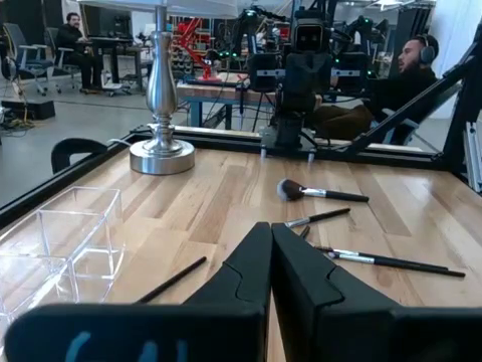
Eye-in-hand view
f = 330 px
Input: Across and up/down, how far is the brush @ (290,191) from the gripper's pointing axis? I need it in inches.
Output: right by 2.5 inches; down by 5.6 inches
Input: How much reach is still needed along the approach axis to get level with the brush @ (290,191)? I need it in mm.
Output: 413 millimetres
